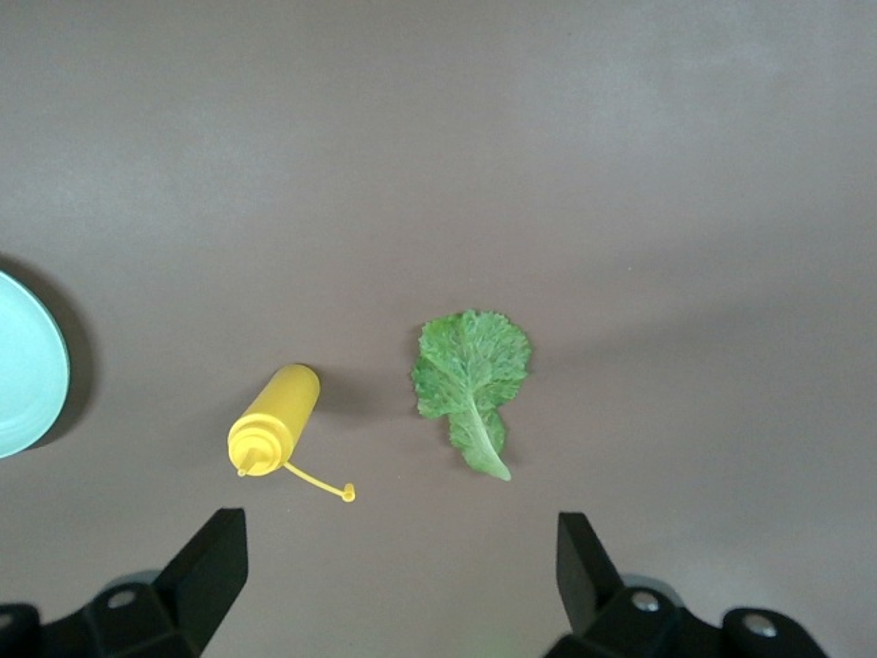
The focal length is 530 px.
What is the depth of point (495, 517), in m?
0.575
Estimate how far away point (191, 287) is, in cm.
49.5
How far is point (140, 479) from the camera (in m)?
0.537
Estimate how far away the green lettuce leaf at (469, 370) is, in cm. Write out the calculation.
Real size ≈ 13.8 cm
Opposite edges: (457, 447), (479, 312)
Apparent size = √((479 - 457)² + (447 - 312)²) = 137 px
Distance from the camera = focal length · real size / apparent size = 530 · 13.8 / 137 = 53.4 cm
